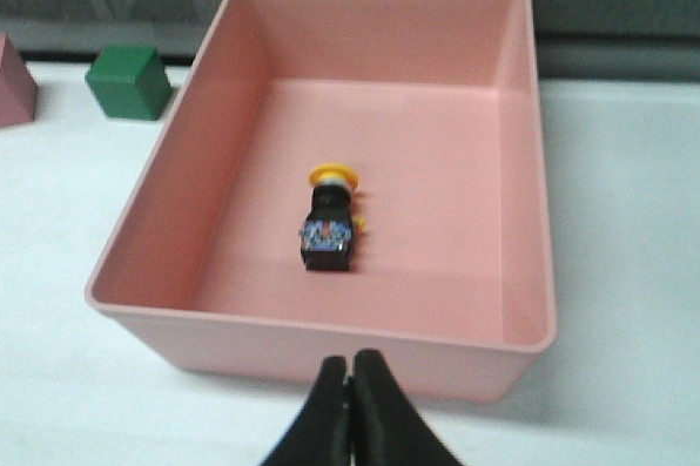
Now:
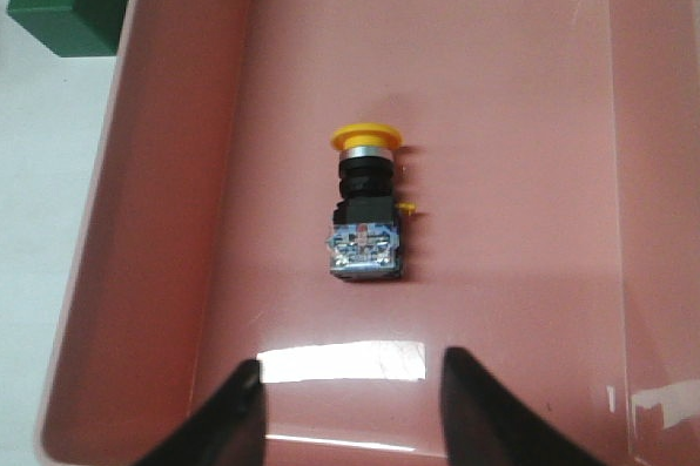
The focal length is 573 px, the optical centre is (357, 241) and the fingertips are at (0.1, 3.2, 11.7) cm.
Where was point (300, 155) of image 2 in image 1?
[284, 191]
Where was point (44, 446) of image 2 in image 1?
[93, 293]
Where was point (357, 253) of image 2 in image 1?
[320, 241]
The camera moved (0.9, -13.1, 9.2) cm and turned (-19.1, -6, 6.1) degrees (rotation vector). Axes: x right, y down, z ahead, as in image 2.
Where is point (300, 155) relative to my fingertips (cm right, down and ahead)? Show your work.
In image 1: (284, 191)
Lens distortion: small
With the camera's turn undone = (284, 191) rotated by (19.1, 6, -6.1) degrees = (325, -8)
Parallax in y = -8 − 155 = -163 px
Pixels from centre = -8 − 241 = -249 px
Depth = (focal length × move down − pixels from centre × move ahead) / parallax = (573 × (-13.1) − (-249) × 9.2) / (-163) = (-7506.3 − (-2290.8)) / (-163) = -5215.5 / (-163) = 32.0 cm
Right of the camera = (x − centre x) × depth / focal length = (300 − 357) × 32.0 / 573 = -3.2 cm
Down from the camera = (y − centre y) × depth / focal length = (155 − 241) × 32.0 / 573 = -4.8 cm
Offset = (right, down, depth) − fingertips = (-3.2, -4.8, 32.0) − (0.1, 3.2, 11.7) = (-3.3, -8.0, 20.3) cm
Between the fingers? no
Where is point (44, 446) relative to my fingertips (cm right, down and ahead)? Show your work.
In image 1: (93, 293)
Lens distortion: small
With the camera's turn undone = (93, 293) rotated by (19.1, 6, -6.1) degrees = (156, 126)
Parallax in y = 126 − 446 = -320 px
Pixels from centre = 126 − 241 = -115 px
Depth = (focal length × move down − pixels from centre × move ahead) / parallax = (573 × (-13.1) − (-115) × 9.2) / (-320) = (-7506.3 − (-1058)) / (-320) = -6448.3 / (-320) = 20.2 cm
Right of the camera ≈ -10.9 cm
Down from the camera ≈ 7.1 cm
Offset = (right, down, depth) − fingertips = (-10.9, 7.1, 20.2) − (0.1, 3.2, 11.7) = (-11.0, 3.9, 8.5) cm
Between the fingers? no
